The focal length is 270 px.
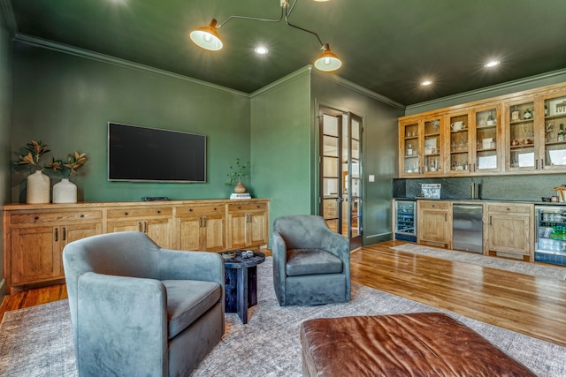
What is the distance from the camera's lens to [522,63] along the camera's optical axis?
13.0 ft

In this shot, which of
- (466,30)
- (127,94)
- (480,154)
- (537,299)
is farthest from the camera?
(480,154)

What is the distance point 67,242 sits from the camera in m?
3.02

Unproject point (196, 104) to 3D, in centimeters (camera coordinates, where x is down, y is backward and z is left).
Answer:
(-145, -461, 149)

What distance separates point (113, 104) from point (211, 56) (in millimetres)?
1561

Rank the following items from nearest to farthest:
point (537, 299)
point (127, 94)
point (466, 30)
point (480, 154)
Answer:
1. point (537, 299)
2. point (466, 30)
3. point (127, 94)
4. point (480, 154)

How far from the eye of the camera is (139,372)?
51.6 inches

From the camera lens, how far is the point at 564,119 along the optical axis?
13.5ft

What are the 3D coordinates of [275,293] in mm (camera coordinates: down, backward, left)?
(1061, -2697, 76)

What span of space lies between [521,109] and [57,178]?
696cm

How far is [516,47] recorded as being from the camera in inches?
138

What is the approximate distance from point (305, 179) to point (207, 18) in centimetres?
243

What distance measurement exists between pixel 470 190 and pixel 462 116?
141cm

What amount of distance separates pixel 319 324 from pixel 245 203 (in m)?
3.30

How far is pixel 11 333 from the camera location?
2014mm

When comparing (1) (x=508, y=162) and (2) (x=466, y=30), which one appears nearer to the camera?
(2) (x=466, y=30)

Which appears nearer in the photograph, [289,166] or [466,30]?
[466,30]

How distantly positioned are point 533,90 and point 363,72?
8.69ft

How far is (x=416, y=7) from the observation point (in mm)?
2762

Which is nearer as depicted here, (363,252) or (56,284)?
(56,284)

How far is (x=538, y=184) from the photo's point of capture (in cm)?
449

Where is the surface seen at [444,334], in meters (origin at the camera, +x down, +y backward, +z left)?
(0.66, -1.22, -0.74)

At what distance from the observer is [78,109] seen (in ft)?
11.7
